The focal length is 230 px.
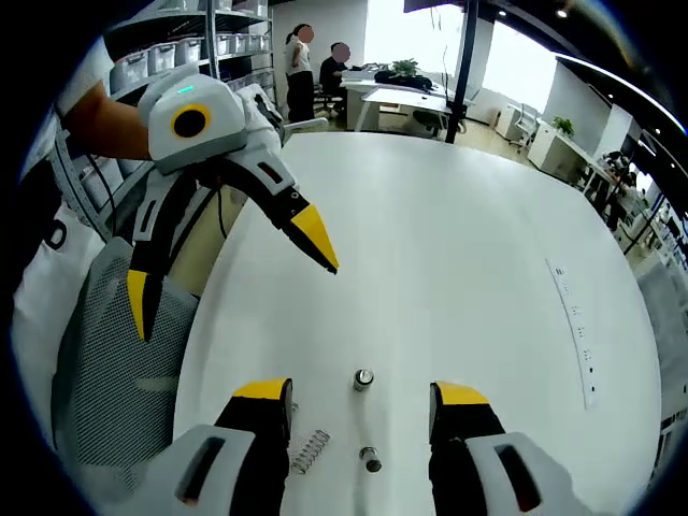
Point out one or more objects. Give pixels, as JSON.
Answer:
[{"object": "white power strip", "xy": [575, 324]}, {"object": "grey mesh chair", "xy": [109, 367]}]

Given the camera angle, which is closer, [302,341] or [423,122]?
[302,341]

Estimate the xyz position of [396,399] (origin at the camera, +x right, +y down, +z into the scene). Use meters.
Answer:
(0.042, 0.125, 0.203)

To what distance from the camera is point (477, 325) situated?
251 mm

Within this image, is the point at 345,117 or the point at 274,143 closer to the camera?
the point at 274,143

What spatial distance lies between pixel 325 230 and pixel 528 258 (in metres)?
0.37

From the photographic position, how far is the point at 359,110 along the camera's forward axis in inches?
80.28

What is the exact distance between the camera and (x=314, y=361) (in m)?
0.22

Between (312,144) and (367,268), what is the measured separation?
0.41 meters

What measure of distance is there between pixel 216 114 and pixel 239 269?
0.22m

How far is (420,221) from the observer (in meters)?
0.35

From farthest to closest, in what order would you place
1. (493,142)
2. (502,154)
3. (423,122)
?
1. (493,142)
2. (502,154)
3. (423,122)

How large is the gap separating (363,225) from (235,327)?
230 mm

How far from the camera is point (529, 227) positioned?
0.37 metres

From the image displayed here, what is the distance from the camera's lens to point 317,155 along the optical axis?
0.47 metres

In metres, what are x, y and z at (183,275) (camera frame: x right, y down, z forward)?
(-1.047, 0.005, 1.116)

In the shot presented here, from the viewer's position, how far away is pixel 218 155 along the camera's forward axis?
0.448ft

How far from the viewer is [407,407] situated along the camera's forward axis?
19.8 centimetres
